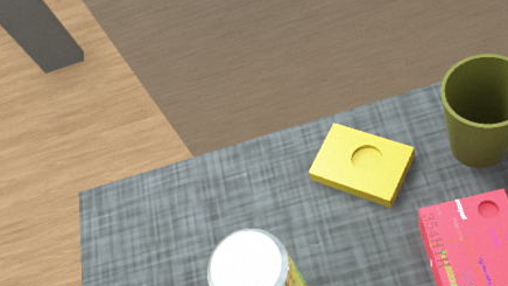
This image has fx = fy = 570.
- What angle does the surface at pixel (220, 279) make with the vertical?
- roughly 89 degrees
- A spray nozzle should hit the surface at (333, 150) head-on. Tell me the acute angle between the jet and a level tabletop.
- roughly 90 degrees
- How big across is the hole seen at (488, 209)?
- roughly 1.5cm
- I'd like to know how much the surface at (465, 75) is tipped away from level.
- roughly 83 degrees
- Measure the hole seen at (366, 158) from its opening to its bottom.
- roughly 0.6cm
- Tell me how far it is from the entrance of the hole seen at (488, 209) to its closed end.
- roughly 0.6cm
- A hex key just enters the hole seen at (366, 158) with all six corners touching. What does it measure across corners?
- roughly 2.8cm
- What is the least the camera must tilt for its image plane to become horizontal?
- roughly 34 degrees
